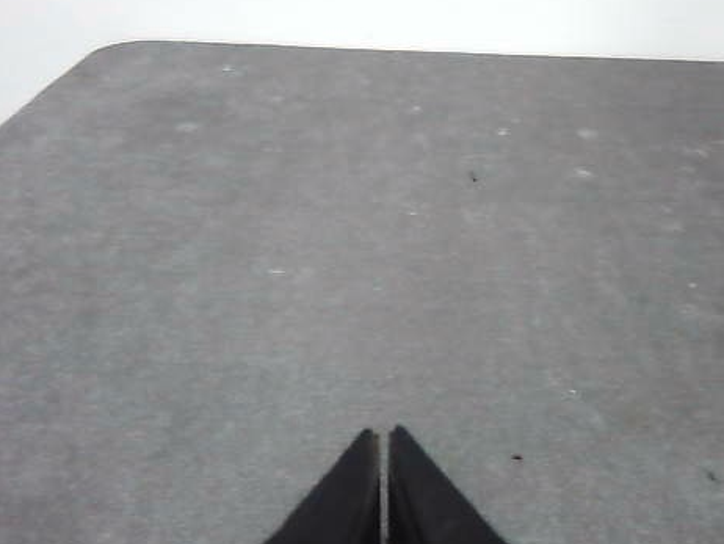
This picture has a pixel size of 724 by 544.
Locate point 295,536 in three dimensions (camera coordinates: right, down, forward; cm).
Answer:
(-0.8, 3.2, 8.6)

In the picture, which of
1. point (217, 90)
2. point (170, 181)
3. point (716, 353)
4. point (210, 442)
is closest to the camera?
point (210, 442)

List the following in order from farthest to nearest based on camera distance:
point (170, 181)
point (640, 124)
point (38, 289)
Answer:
point (640, 124) → point (170, 181) → point (38, 289)

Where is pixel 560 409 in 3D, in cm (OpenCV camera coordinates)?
(8.4, 5.8, 29.8)

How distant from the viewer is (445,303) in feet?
1.19

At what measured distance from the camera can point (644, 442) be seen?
28.4 centimetres

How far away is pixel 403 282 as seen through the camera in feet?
1.24

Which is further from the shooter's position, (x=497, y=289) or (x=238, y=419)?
(x=497, y=289)

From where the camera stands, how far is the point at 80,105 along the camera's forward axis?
0.58 meters

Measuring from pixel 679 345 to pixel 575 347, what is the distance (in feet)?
0.16

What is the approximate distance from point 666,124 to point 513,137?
133 mm

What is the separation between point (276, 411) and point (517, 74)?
0.48 meters

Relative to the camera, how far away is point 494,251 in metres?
0.41

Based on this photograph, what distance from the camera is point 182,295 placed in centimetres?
36.6

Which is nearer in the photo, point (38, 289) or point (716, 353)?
point (716, 353)

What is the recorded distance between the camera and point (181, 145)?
524mm

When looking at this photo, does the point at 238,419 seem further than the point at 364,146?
No

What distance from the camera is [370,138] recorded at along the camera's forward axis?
53.7cm

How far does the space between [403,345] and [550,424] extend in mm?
77

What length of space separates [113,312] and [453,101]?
364mm

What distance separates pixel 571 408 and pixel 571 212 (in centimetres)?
18.0

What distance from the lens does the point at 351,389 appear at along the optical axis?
0.31 m

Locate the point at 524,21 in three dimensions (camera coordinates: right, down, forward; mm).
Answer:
(160, -247, 701)
